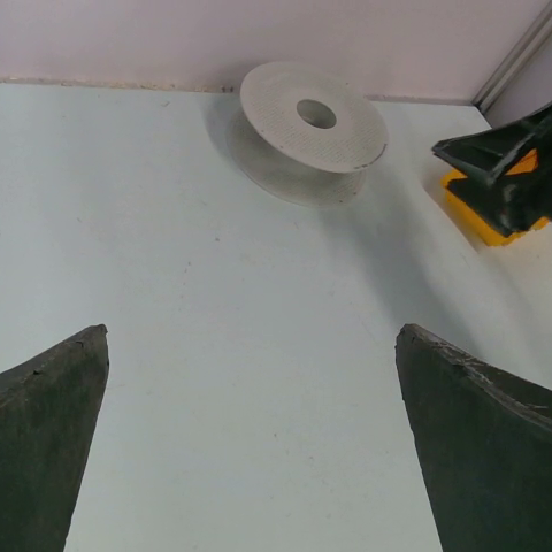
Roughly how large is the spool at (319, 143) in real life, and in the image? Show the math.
Real span: about 16.7 cm
Opposite edges: (241, 104), (367, 167)
Span in the image = sqrt((367 - 241)^2 + (167 - 104)^2) = 141 px
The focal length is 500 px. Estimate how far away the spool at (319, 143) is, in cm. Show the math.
Distance = focal length * real span / span in the image = 500 * 16.7 / 141 = 59.2 cm
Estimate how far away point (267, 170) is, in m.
0.635
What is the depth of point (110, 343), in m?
0.444
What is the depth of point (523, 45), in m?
0.846
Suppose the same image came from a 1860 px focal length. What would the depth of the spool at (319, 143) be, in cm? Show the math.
Distance = focal length * real span / span in the image = 1860 * 16.7 / 141 = 220.3 cm
